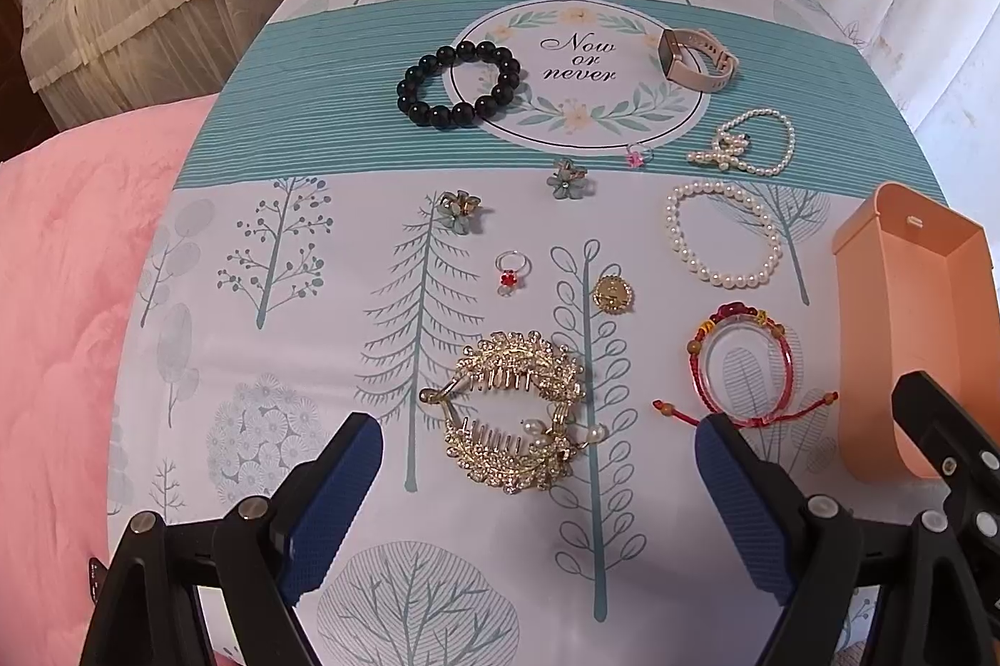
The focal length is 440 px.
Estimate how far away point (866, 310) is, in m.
0.189
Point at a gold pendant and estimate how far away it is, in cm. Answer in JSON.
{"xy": [613, 294], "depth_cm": 21.2}
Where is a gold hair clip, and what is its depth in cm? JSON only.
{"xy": [513, 409], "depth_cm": 18.9}
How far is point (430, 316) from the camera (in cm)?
20.7
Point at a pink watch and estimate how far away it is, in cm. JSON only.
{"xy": [697, 55], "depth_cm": 29.9}
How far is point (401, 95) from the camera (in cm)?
26.1
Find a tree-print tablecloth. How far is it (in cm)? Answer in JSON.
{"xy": [266, 342], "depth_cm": 19.9}
